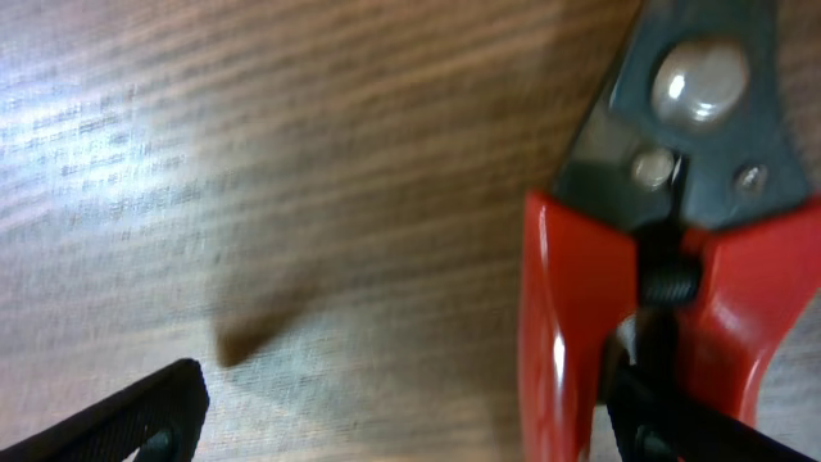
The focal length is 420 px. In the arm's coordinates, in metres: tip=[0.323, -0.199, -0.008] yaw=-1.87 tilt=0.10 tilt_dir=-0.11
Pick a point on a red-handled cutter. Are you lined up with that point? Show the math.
Red-handled cutter: at (674, 229)
Spot straight below the gripper: (406, 370)
Offset right in the image ≈ 0.047 m
Offset up in the image ≈ 0.041 m
Image right, in the arm's axes = (cos(yaw), sin(yaw)) = (cos(-1.87), sin(-1.87)) = (-0.295, -0.956)
Image up, in the arm's axes = (-sin(yaw), cos(yaw)) = (0.956, -0.295)
Move = offset right × image right + offset up × image up = 0.047 × (-0.295, -0.956) + 0.041 × (0.956, -0.295) = (0.025, -0.057) m
Target = tip + move = (0.323, -0.199) + (0.025, -0.057) = (0.348, -0.256) m
Distance to move = √(0.025² + (-0.057)²) = 0.062 m
Lined up (within 0.02 m)? 0.062 ≥ 0.02, so no
